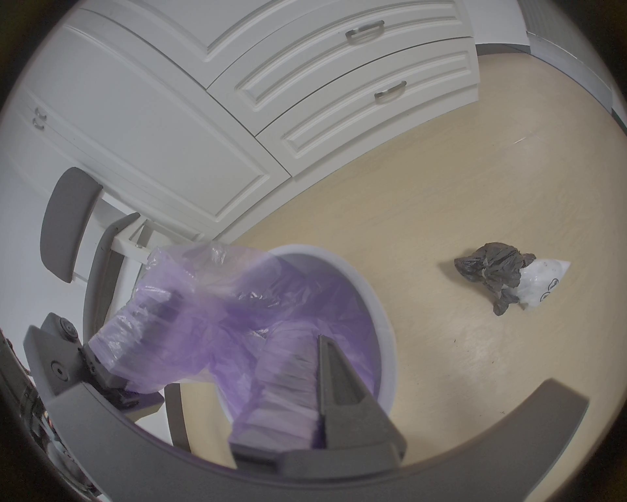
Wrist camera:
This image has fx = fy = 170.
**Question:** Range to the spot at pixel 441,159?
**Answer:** Around 36.3 cm.

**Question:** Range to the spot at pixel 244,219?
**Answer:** Around 66.3 cm.

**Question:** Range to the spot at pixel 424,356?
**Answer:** Around 24.3 cm.

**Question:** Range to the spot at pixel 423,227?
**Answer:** Around 33.6 cm.

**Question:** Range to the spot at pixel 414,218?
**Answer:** Around 35.5 cm.

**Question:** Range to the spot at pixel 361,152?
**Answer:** Around 51.9 cm.

